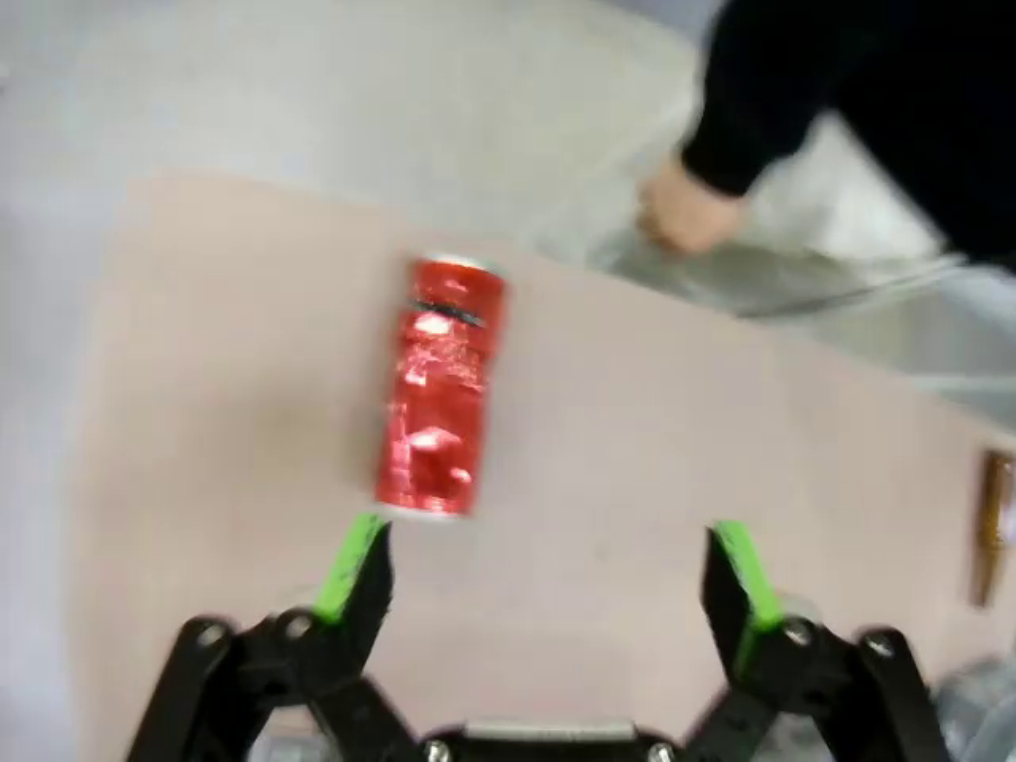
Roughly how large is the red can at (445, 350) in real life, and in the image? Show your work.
Physical size: about 13.0 cm
Opposite edges: (421, 514), (459, 258)
Size in the image = sqrt((459 - 421)^2 + (514 - 258)^2) = 259 px
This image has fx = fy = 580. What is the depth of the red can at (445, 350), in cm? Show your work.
Depth = focal length * physical size / size in the image = 580 * 13.0 / 259 = 29.1 cm
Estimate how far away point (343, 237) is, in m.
0.31
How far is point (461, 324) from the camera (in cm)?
28.5
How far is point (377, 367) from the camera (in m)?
0.32
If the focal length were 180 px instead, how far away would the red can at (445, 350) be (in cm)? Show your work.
Depth = focal length * physical size / size in the image = 180 * 13.0 / 259 = 9.0 cm
